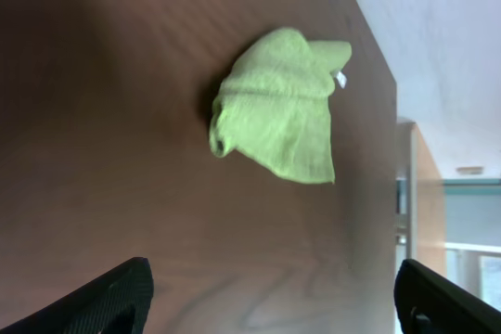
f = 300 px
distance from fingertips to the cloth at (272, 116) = 22 cm
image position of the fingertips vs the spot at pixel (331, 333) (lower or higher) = higher
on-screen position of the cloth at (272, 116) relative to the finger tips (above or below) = above
